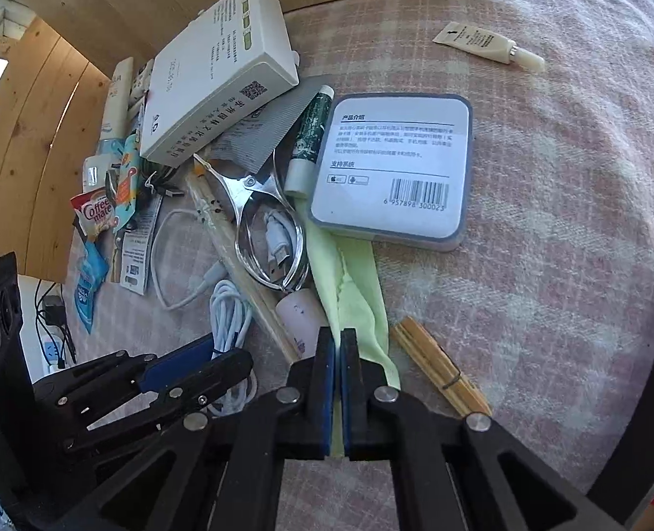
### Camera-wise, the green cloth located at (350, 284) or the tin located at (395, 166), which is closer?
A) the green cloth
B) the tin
B

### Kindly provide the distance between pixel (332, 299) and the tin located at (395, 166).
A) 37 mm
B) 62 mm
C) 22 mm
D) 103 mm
B

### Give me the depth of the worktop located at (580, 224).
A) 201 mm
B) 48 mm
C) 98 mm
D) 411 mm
C

